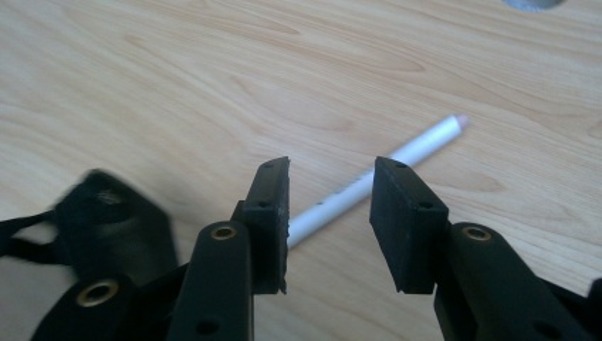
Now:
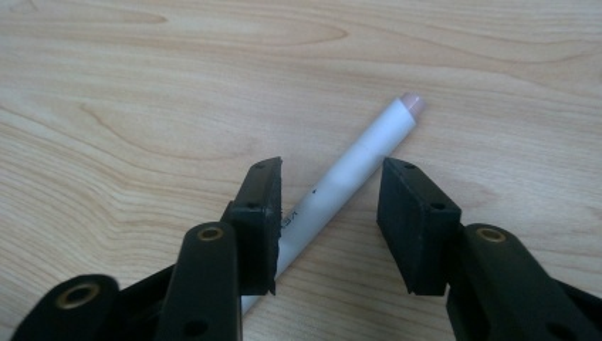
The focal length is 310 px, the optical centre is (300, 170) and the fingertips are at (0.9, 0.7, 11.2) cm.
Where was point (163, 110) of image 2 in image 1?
[290, 91]
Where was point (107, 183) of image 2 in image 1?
[244, 128]
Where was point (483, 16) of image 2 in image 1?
[519, 77]
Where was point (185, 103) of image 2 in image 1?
[305, 89]
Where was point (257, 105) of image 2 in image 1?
[355, 101]
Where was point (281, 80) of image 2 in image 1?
[374, 89]
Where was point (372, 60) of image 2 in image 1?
[439, 90]
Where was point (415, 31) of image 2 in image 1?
[471, 78]
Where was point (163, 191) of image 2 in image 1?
[284, 140]
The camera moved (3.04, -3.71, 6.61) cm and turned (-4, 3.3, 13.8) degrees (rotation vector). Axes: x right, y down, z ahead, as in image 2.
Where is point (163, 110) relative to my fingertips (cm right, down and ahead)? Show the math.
Match in image 1: (290, 91)
Lens distortion: small
Corrected for the turn = (290, 91) rotated by (4, -3.3, -13.8) degrees = (250, 74)
Shift in x = 250 - 163 = 87 px
Pixels from centre = 250 - 300 = -50 px
Depth = (focal length × move right - pixels from centre × move ahead) / shift = (310 × 3.04 - (-50) × 6.61) / 87 = (942.4 - (-330.5)) / 87 = 1272.9 / 87 = 14.6 cm
Right of the camera = (x - centre x) × depth / focal length = (163 - 300) × 14.6 / 310 = -6.5 cm
Down from the camera = (y - centre y) × depth / focal length = (110 - 170) × 14.6 / 310 = -2.8 cm
Offset = (right, down, depth) - fingertips = (-6.5, -2.8, 14.6) - (0.9, 0.7, 11.2) = (-7.4, -3.5, 3.4) cm
Would closing now pinch that exact spot? no
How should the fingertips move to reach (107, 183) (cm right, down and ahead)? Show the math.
Match in image 1: (244, 128)
Lens distortion: small
Corrected for the turn = (244, 128) rotated by (4, -3.3, -13.8) degrees = (214, 122)
Shift in x = 214 - 107 = 107 px
Pixels from centre = 214 - 300 = -86 px
Depth = (focal length × move right - pixels from centre × move ahead) / shift = (310 × 3.04 - (-86) × 6.61) / 107 = (942.4 - (-568.46)) / 107 = 1510.86 / 107 = 14.1 cm
Right of the camera = (x - centre x) × depth / focal length = (107 - 300) × 14.1 / 310 = -8.8 cm
Down from the camera = (y - centre y) × depth / focal length = (183 - 170) × 14.1 / 310 = 0.6 cm
Offset = (right, down, depth) - fingertips = (-8.8, 0.6, 14.1) - (0.9, 0.7, 11.2) = (-9.7, -0.1, 2.9) cm
Would closing now pinch that exact spot? no
